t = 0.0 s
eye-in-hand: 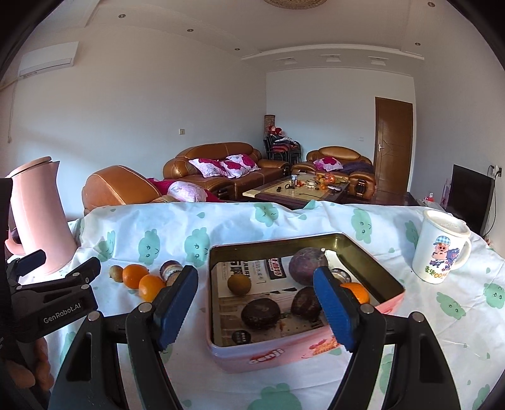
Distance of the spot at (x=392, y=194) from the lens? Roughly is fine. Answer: 3.5m
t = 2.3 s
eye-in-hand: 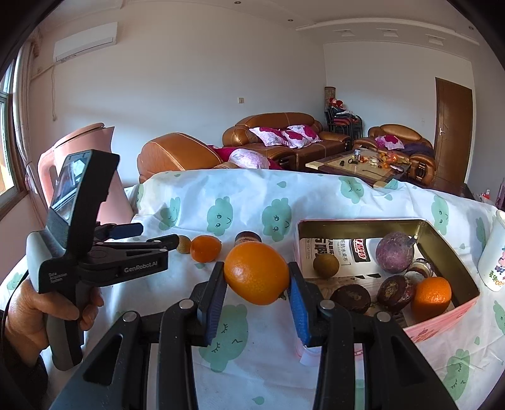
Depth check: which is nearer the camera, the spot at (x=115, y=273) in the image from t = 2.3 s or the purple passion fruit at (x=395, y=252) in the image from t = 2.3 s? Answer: the spot at (x=115, y=273) in the image from t = 2.3 s
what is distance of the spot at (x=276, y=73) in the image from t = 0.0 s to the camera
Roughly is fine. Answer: 3.8m
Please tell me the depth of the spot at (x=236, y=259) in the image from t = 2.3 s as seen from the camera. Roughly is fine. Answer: 0.1m
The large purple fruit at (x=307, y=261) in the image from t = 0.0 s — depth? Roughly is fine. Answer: 0.2m
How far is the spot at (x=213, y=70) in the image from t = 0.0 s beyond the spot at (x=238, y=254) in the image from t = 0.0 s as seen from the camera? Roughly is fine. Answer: 2.4m
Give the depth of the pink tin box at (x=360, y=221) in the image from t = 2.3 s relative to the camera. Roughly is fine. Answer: 0.2m
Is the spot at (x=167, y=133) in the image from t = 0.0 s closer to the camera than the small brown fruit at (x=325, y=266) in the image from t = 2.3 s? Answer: no
